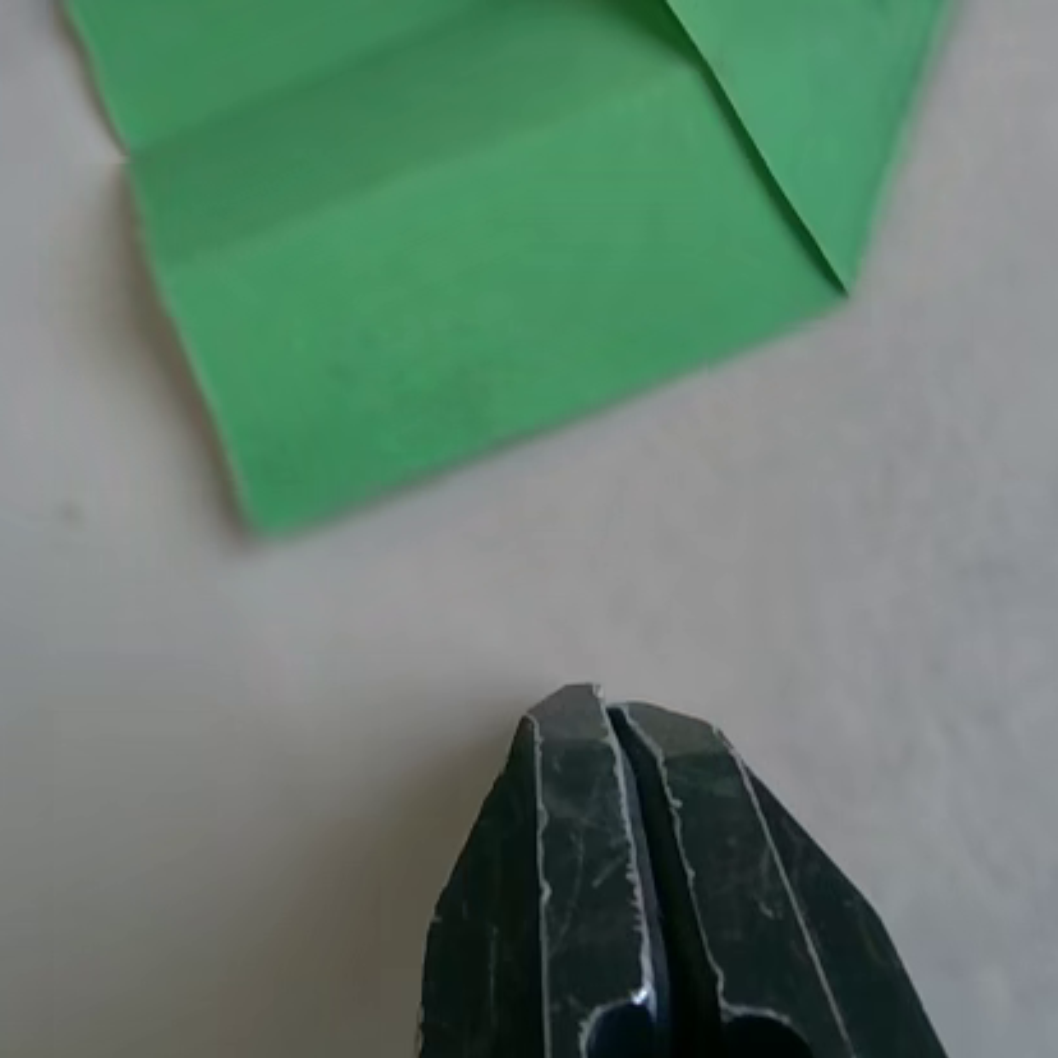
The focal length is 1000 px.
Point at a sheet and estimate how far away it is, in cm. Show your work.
Location: (494, 233)
Edge pixels: (152, 265), (857, 265)
Apparent size = 857 - 152 = 705 px
True size ≈ 8.8 cm
Distance from the camera = focal length · true size / apparent size = 1000 · 8.8 / 705 = 12.5 cm
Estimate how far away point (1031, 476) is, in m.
0.11
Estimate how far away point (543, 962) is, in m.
0.06
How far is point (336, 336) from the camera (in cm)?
12.2
